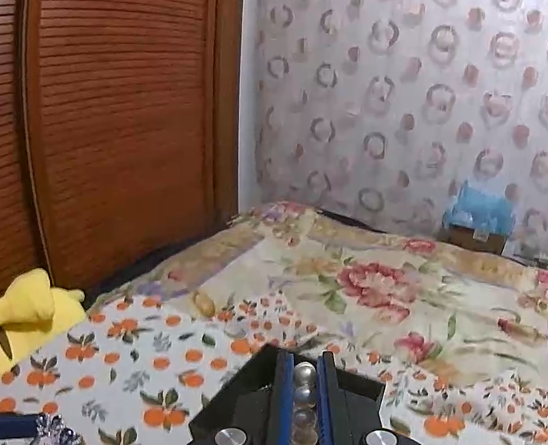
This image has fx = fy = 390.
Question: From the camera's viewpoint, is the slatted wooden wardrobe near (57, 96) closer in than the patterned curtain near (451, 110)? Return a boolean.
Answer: true

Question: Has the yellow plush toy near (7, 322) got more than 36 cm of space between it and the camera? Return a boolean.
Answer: true

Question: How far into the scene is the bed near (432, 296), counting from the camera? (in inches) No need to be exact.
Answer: Depth: 43 in.

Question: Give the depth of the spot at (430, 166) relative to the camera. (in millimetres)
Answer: The spot at (430, 166) sits about 1969 mm away.

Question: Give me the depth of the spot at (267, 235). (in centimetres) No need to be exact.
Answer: I'd estimate 140 cm.

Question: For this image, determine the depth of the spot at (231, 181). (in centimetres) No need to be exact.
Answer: Depth: 237 cm.

